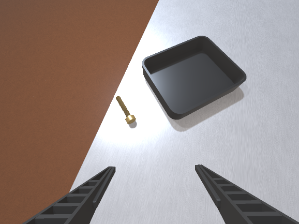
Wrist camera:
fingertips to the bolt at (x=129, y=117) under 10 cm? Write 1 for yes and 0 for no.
0
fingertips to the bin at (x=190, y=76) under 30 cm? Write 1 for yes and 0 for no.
0
